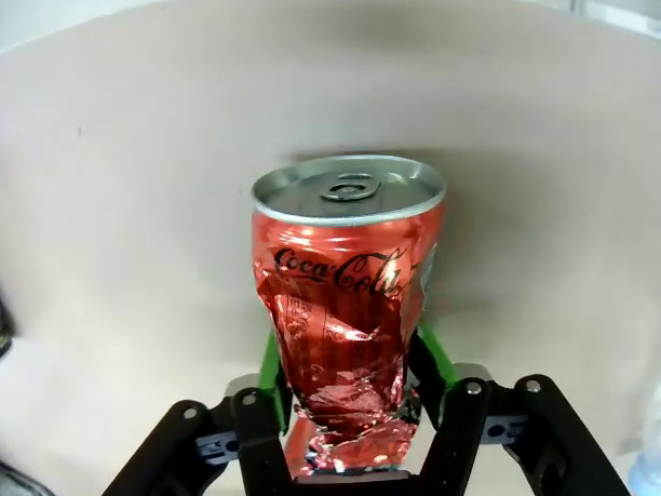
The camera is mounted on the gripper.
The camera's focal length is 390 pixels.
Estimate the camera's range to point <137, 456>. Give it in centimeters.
Its depth is about 7.9 centimeters.
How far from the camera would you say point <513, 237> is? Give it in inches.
About 4.6 inches from the camera.
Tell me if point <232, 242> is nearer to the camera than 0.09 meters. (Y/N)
N
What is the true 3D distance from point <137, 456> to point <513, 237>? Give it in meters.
0.127 meters
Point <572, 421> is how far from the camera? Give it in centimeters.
About 8.0 centimeters from the camera.
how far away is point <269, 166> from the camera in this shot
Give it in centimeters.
Roughly 11.9 centimeters from the viewpoint.
